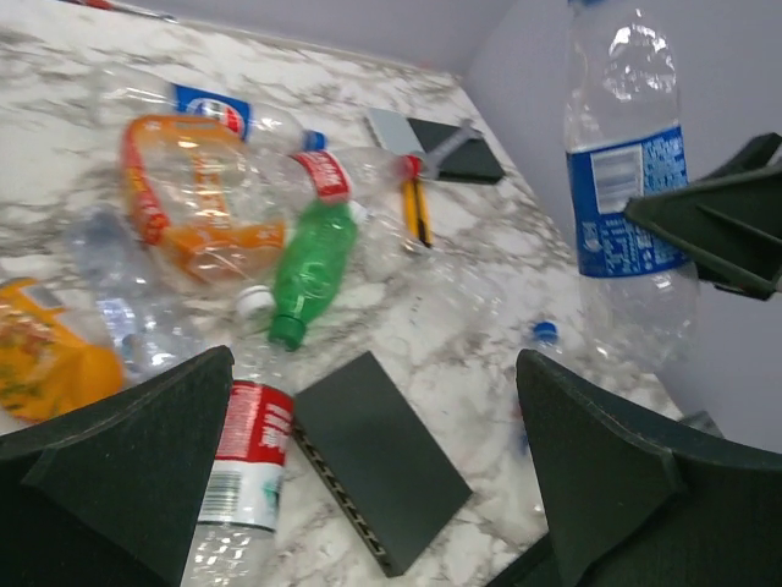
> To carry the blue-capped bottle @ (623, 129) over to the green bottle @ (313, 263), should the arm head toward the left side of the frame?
Yes.
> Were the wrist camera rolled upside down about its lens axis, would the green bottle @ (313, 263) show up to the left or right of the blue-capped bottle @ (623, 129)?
Right.
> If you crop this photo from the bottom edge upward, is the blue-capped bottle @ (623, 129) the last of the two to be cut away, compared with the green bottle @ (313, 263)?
Yes.
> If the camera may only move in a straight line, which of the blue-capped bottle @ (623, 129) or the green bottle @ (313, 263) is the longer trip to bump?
The green bottle.
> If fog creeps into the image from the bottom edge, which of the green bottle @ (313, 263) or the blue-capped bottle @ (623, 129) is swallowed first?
The green bottle.
